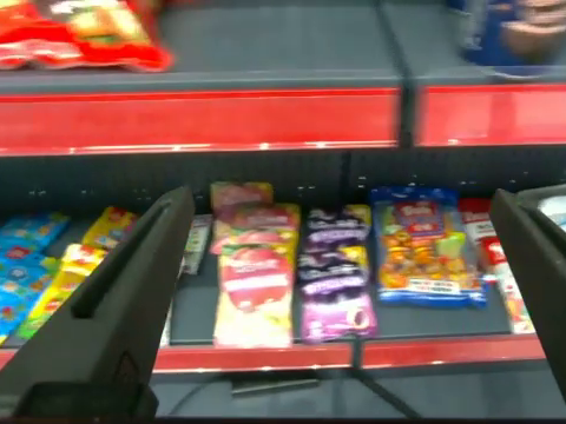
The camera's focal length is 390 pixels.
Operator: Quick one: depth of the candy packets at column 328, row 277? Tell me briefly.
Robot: 61.5cm from the camera.
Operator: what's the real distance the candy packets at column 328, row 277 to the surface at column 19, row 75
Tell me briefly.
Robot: Somewhere around 46.1cm.
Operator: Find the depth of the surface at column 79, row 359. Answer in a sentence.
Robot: I'd estimate 7.2cm.
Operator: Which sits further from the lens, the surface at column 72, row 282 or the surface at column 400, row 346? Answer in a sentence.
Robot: The more distant is the surface at column 72, row 282.
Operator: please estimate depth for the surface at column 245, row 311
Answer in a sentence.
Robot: I'd estimate 58.9cm.
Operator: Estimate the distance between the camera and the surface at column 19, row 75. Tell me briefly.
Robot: About 28.7cm from the camera.
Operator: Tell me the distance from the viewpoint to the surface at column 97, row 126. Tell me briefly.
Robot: Close to 27.5cm.
